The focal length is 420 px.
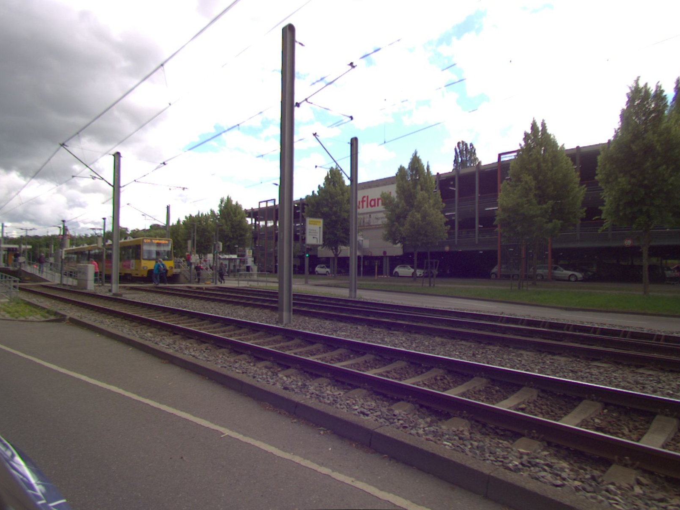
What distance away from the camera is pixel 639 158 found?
19.1 metres

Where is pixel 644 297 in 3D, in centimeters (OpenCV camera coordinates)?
(1407, 190, 1899)

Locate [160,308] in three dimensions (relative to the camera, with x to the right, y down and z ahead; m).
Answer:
(-5.73, 1.66, 13.90)

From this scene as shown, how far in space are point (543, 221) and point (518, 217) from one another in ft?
6.63

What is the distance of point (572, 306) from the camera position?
18.4m

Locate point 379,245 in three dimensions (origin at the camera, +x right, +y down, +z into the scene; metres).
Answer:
(4.73, -1.05, 50.70)

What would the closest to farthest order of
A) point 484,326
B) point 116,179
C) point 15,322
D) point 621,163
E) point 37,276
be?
point 484,326, point 15,322, point 621,163, point 116,179, point 37,276

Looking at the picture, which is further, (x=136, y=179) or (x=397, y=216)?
(x=397, y=216)

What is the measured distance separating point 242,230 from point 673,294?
5088cm

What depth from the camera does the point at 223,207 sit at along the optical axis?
60580 millimetres

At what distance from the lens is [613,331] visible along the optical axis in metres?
8.83

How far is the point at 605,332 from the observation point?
8848 mm

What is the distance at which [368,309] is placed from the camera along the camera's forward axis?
13.7 m

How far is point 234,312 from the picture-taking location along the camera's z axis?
1269 centimetres

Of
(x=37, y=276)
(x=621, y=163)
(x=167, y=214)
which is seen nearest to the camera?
(x=621, y=163)

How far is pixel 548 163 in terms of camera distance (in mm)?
27001

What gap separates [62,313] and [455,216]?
37263mm

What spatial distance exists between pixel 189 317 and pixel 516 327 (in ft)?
27.3

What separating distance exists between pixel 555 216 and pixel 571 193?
1705 millimetres

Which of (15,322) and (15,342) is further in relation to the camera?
(15,322)

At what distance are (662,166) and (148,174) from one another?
2781 centimetres

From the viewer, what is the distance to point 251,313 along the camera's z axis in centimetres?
1266

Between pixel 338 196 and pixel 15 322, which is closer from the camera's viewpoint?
pixel 15 322
